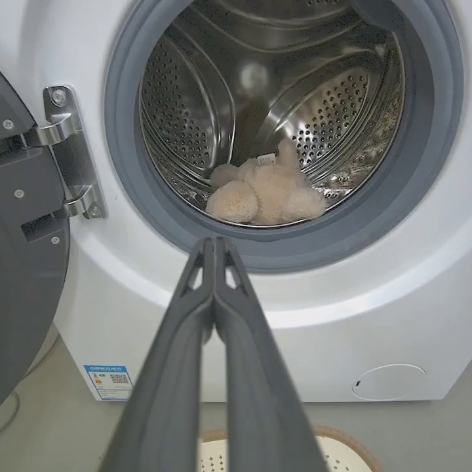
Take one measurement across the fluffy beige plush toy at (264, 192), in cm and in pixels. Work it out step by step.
Actual size ≈ 16.2 cm
Edge pixels: (211, 215), (305, 175)
Size in pixels = √((305 − 211)² + (215 − 175)²) = 102 px
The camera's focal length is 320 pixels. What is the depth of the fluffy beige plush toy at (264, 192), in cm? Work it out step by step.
Depth = focal length × actual size / size in pixels = 320 × 16.2 / 102 = 50.8 cm
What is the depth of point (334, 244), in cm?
38.3
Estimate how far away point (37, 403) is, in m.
0.611
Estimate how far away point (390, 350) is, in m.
0.460
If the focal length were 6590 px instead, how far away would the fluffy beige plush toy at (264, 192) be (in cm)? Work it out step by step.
Depth = focal length × actual size / size in pixels = 6590 × 16.2 / 102 = 1046.6 cm
